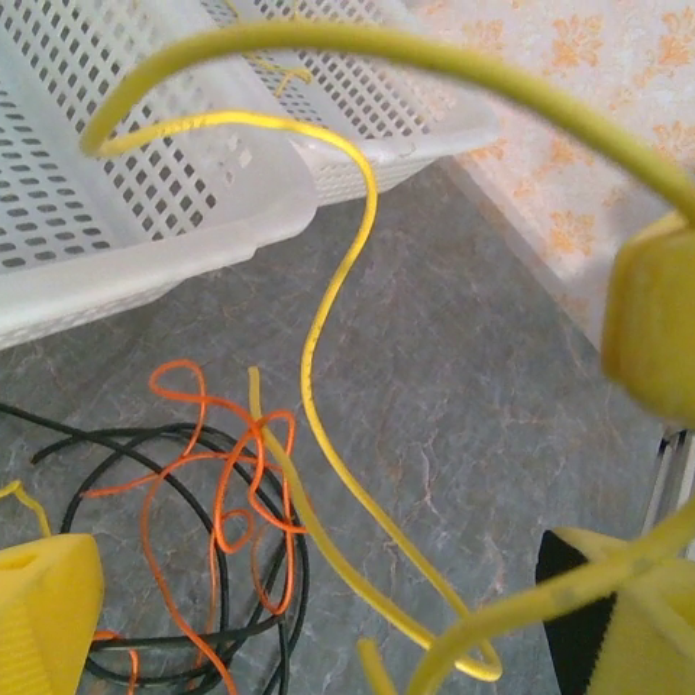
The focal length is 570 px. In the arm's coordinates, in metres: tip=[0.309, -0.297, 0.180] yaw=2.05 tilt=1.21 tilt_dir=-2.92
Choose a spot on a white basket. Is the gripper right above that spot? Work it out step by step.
White basket: at (0, 239)
Going straight down, the gripper lands at: (317, 559)
Offset right in the image: about -0.083 m
Offset up in the image: about 0.182 m
Image right, in the arm's axes = (cos(yaw), sin(yaw)) = (cos(2.05), sin(2.05)) = (-0.461, 0.887)
Image up, in the arm's axes = (-sin(yaw), cos(yaw)) = (-0.887, -0.461)
Move = offset right * image right + offset up * image up = -0.083 * (-0.461, 0.887) + 0.182 * (-0.887, -0.461) = (-0.123, -0.158) m
Goal = tip + move = (0.309, -0.297) + (-0.123, -0.158) = (0.186, -0.455) m
Length of the move = sqrt((-0.123)^2 + (-0.158)^2) = 0.200 m
Lined up (within 0.02 m)? 0.200 >= 0.02, so no
